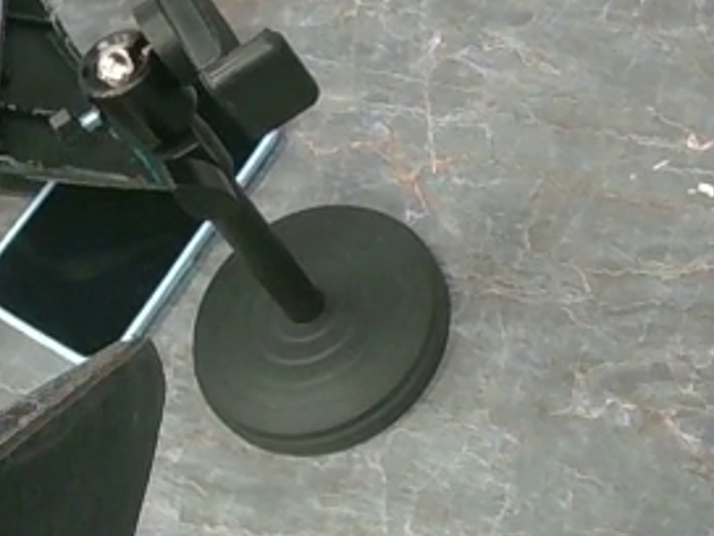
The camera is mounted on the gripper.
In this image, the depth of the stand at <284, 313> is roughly 0.431 meters.
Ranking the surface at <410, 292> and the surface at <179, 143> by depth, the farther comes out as the surface at <410, 292>.
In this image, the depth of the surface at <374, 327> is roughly 0.417 meters.
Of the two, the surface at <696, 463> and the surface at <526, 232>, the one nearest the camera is the surface at <696, 463>.
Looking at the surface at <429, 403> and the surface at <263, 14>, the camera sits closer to the surface at <429, 403>.
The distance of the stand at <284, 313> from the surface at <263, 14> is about 0.202 meters.
